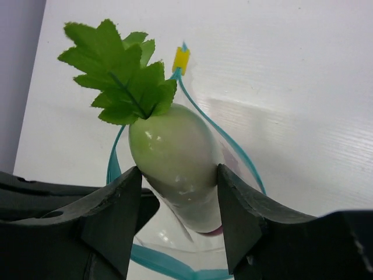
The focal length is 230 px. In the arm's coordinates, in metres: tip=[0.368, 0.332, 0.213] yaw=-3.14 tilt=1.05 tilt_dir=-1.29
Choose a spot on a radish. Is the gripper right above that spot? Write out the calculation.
Radish: at (175, 164)
Spot straight below the gripper: (179, 171)
Error right in the image: about 0.008 m
Error up in the image: about 0.005 m
Image right, in the arm's axes = (cos(yaw), sin(yaw)) = (cos(-3.14), sin(-3.14)) = (-1.000, -0.002)
Image up, in the arm's axes = (-sin(yaw), cos(yaw)) = (0.002, -1.000)
Move = error right * image right + error up * image up = 0.008 * (-1.000, -0.002) + 0.005 * (0.002, -1.000) = (-0.008, -0.005) m
Goal = tip + move = (0.368, 0.332) + (-0.008, -0.005) = (0.360, 0.327) m
Length of the move = sqrt((-0.008)^2 + (-0.005)^2) = 0.009 m
Lined up (within 0.02 m)? 0.009 < 0.02, so yes
